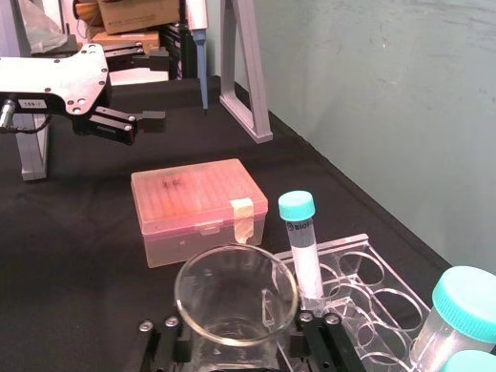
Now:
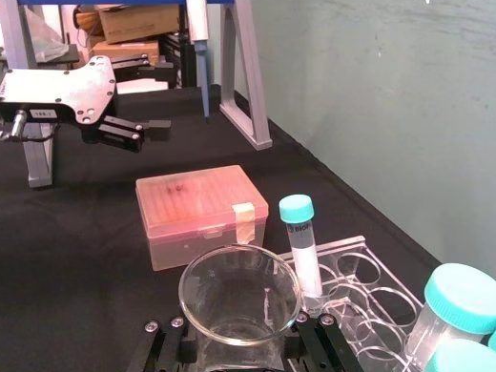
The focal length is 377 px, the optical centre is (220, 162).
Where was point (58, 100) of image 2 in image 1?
[48, 90]
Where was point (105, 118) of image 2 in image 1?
[96, 109]
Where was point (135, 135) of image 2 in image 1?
[128, 127]
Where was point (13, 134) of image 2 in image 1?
[0, 124]
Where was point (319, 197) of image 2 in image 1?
[320, 193]
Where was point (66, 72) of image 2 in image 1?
[56, 60]
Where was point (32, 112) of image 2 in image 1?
[21, 102]
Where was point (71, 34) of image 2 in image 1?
[70, 25]
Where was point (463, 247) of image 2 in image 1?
[466, 243]
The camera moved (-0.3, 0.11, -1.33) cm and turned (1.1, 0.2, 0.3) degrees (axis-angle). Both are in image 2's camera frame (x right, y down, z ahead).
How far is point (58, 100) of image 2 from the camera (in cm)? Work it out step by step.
Same point in image 1: (48, 90)
Lens distortion: small
With the camera's turn undone = (48, 90) rotated by (-1.1, -0.2, -0.3) degrees = (47, 98)
Shift in x = 47 - 58 = -11 px
Pixels from centre = 47 - 220 = -173 px
Depth = (focal length × move right - pixels from centre × move ahead) / shift = (377 × (-0.3) - (-173) × (-1.33)) / (-11) = (-113.1 - 230.09) / (-11) = -343.19 / (-11) = 31.2 cm
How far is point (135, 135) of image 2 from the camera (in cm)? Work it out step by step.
Same point in image 1: (128, 127)
Lens distortion: small
With the camera's turn undone = (128, 127) rotated by (-1.1, -0.2, -0.3) degrees = (127, 135)
Shift in x = 127 - 135 = -8 px, too small to triangulate
Depth ≈ 30.5 cm
